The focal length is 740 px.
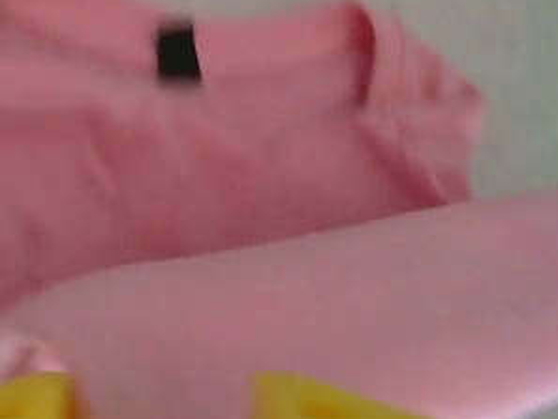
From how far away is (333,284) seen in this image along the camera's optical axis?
19.7 centimetres

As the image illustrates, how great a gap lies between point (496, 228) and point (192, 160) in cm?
9.8

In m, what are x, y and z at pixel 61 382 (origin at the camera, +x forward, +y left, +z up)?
(0.085, 0.025, -0.020)

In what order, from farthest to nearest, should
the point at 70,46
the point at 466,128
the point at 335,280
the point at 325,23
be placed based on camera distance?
the point at 466,128, the point at 325,23, the point at 70,46, the point at 335,280

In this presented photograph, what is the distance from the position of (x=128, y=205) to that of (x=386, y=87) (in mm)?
127

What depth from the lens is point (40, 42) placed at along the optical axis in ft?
0.700

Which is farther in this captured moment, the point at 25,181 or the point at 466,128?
the point at 466,128

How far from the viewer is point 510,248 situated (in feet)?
0.760

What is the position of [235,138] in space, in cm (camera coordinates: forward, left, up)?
(26.3, 1.6, 2.5)

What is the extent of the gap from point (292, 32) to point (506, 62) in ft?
0.432

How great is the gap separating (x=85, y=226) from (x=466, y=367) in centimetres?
11.5

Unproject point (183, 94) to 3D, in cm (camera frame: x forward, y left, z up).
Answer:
(24.7, 3.2, 3.9)

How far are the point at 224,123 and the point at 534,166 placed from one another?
186 mm

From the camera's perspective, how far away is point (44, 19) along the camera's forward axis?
0.214 m

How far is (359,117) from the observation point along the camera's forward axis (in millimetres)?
301

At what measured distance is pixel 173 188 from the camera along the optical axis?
0.248 meters

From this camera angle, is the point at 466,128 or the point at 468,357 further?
the point at 466,128

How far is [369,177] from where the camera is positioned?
30.7cm

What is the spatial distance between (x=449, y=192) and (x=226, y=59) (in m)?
0.129

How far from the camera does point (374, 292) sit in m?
0.200

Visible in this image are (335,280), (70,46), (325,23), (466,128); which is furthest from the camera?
(466,128)

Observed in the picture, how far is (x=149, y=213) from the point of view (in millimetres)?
242
